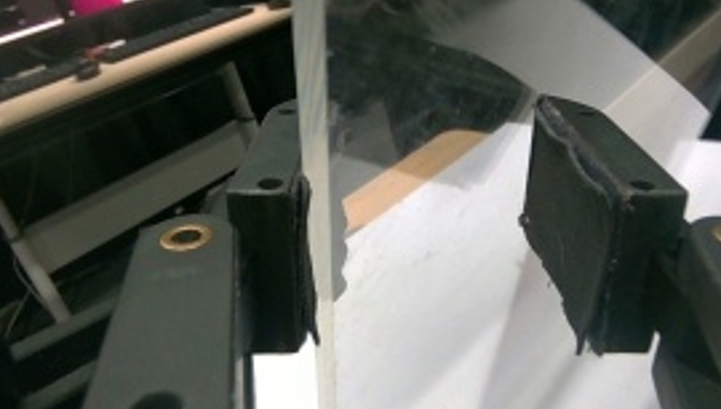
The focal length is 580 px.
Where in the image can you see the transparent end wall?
[313, 49]

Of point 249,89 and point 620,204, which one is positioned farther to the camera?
point 249,89

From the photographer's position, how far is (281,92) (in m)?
2.431

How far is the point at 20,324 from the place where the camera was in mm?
1823

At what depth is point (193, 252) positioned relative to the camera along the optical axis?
0.075 m

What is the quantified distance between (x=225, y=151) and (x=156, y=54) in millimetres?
549

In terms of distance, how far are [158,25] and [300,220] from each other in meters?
1.822

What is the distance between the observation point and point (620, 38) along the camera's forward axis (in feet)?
0.483

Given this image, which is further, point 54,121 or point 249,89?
point 249,89

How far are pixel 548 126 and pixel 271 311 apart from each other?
0.193ft

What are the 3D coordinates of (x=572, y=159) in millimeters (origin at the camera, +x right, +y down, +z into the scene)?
(34, -7, 90)

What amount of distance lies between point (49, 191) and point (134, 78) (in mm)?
801

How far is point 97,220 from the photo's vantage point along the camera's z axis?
1728 millimetres

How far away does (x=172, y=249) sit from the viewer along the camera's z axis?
76 mm

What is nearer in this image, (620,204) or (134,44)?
(620,204)

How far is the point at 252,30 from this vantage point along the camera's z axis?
4.536 ft

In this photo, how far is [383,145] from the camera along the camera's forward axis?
93 mm

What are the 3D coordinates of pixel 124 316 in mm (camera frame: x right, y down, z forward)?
(-25, 12, 65)
